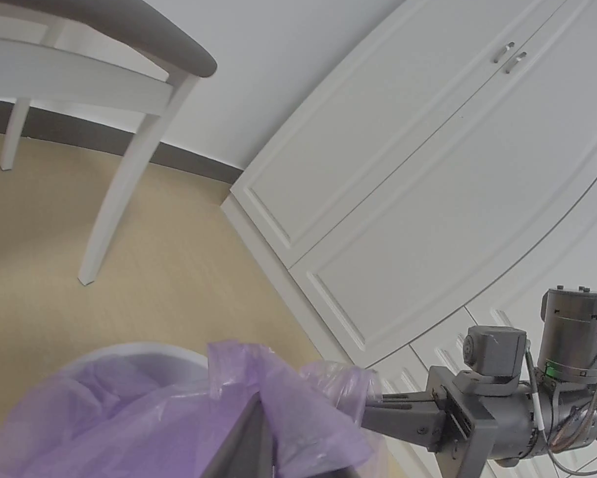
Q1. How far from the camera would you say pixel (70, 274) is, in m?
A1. 0.361

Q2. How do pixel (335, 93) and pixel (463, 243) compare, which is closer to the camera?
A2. pixel (463, 243)

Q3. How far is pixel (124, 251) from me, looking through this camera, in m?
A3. 0.502

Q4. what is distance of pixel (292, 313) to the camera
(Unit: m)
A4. 0.830

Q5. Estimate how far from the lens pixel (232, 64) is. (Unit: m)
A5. 0.753

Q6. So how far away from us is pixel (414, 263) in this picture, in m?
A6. 0.657

